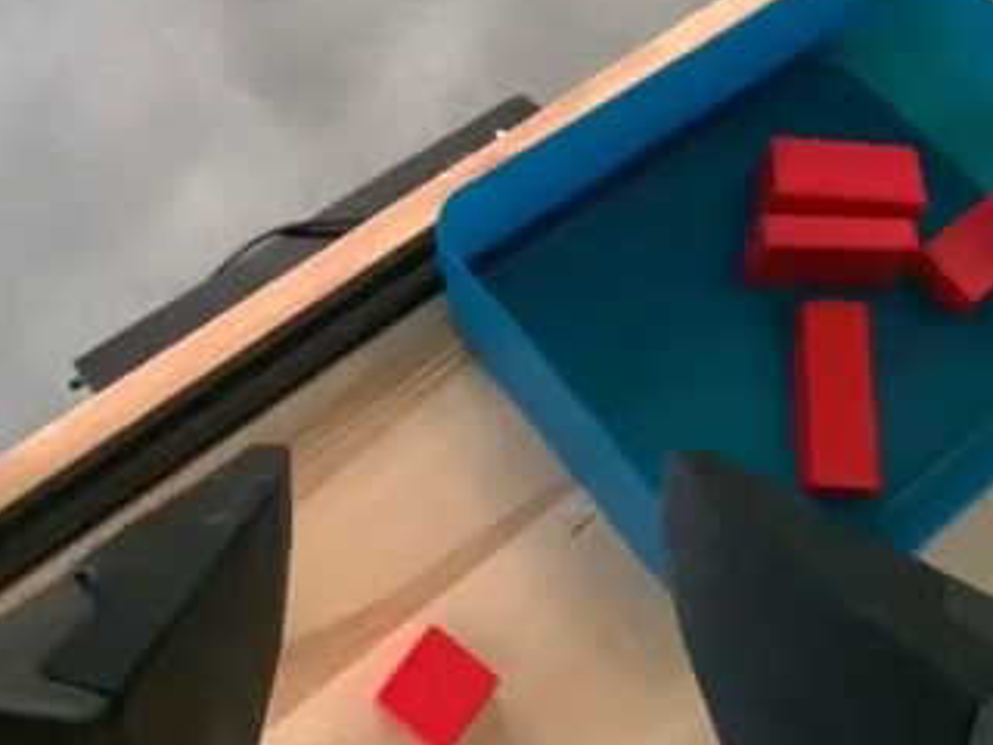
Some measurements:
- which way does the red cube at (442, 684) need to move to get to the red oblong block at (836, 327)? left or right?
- Right
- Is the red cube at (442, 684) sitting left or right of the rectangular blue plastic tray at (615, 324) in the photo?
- Left
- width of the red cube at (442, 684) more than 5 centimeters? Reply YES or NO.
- NO
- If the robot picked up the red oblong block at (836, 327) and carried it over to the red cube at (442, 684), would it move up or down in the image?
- Down
